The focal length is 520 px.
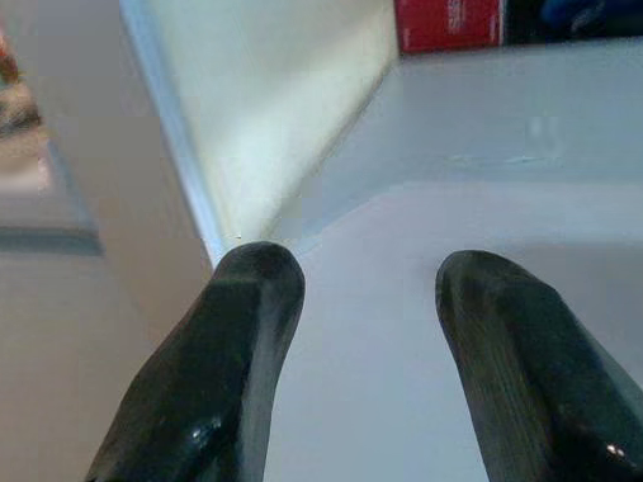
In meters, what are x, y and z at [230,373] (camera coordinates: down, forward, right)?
(0.016, 0.062, -0.011)

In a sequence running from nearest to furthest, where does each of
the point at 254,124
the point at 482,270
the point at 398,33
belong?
the point at 482,270 → the point at 254,124 → the point at 398,33

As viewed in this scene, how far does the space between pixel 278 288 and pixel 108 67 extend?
0.769 ft

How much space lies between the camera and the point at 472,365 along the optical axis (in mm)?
88

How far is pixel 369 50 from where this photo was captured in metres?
0.647

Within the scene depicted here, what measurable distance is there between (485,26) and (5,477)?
1.047 m

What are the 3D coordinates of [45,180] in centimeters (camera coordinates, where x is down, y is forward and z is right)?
(-4.3, 36.6, -19.6)

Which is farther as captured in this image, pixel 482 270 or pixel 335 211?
pixel 335 211

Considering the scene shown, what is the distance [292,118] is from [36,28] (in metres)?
0.206

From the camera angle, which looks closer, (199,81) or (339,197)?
(199,81)

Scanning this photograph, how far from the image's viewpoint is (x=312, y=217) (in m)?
0.425

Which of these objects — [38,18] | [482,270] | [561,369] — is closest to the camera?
[561,369]

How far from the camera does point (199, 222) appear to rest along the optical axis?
0.321 metres

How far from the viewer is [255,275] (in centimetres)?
8.2

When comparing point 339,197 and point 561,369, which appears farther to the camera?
point 339,197

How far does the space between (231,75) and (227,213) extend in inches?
3.63

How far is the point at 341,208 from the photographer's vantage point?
430 millimetres

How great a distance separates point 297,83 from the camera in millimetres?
439

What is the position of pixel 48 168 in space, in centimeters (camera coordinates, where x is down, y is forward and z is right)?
(-4.8, 33.9, -17.9)

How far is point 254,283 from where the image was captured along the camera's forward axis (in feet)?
0.260

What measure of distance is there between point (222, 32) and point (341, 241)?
168 mm

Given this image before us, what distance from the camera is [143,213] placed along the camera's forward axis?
0.330 metres

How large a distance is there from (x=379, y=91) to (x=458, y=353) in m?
0.614
